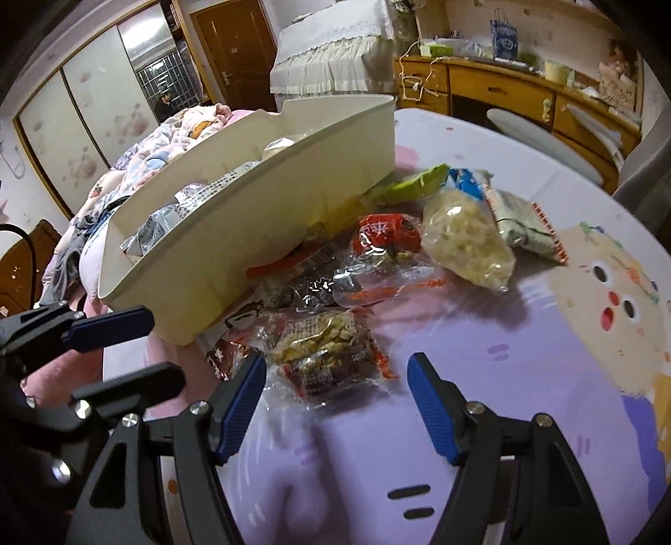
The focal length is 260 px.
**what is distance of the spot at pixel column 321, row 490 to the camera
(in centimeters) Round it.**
approx. 11 centimeters

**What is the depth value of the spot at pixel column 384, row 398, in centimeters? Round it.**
approx. 13 centimeters

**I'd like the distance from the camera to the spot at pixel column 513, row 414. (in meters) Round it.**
approx. 0.11 meters

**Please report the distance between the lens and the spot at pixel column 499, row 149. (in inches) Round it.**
approx. 11 inches

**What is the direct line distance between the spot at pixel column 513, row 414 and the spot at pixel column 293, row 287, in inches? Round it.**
approx. 6 inches

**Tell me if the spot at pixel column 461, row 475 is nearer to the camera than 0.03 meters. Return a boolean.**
false

